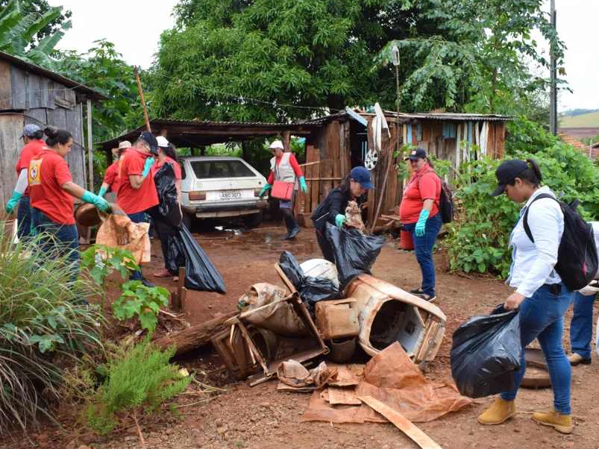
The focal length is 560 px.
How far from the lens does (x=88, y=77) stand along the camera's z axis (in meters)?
13.7

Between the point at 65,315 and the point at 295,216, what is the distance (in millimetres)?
8465

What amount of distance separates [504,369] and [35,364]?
287 centimetres

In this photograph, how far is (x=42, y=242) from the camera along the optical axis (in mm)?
4806

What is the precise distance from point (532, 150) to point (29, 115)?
10454 millimetres

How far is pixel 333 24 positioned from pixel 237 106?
122 inches

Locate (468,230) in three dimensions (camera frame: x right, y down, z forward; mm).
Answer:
(2258, 83, 7475)

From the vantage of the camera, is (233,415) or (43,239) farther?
(43,239)

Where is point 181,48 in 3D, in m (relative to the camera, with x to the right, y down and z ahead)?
(-3.06, -4.58, 14.41)

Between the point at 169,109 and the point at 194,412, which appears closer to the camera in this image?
the point at 194,412

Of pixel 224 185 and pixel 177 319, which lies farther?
pixel 224 185

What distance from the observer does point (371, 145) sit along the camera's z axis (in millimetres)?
11187

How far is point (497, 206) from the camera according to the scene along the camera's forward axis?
731 cm

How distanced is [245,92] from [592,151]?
19.4 meters

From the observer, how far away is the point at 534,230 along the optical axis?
3190mm

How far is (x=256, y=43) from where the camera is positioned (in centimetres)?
1352

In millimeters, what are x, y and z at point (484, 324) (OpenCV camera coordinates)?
(1111, 598, 3378)

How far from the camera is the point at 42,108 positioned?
28.2ft

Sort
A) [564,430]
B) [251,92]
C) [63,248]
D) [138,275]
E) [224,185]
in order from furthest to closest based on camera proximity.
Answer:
[251,92] → [224,185] → [138,275] → [63,248] → [564,430]

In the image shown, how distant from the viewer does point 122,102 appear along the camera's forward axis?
14.3 meters

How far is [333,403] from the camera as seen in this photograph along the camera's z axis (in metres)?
3.85

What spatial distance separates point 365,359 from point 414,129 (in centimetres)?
760

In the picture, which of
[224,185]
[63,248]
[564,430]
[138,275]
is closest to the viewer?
[564,430]
